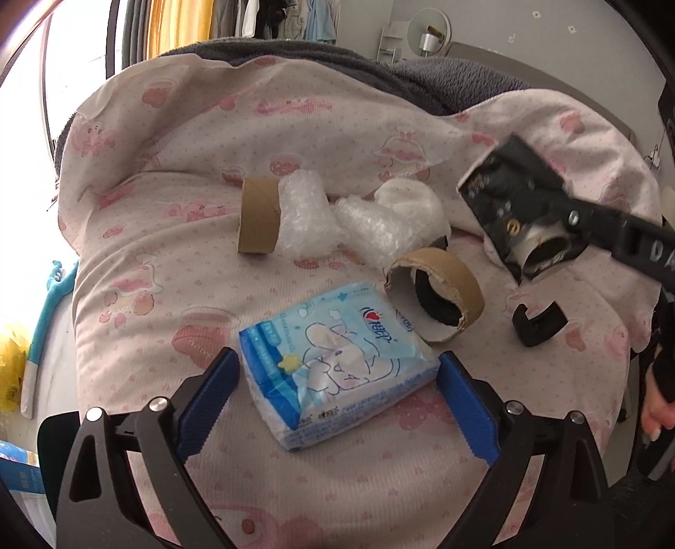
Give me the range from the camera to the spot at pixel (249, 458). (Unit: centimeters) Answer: Approx. 7.6 centimeters
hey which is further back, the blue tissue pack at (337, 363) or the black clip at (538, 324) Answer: The black clip
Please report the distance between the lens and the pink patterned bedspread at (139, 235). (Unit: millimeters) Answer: Approx. 156 millimeters
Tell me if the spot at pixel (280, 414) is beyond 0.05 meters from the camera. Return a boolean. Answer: True
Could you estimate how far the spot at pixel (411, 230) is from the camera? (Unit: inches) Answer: Approx. 5.7 inches
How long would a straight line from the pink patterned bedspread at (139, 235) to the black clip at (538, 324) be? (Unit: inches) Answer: Approx. 11.8 inches
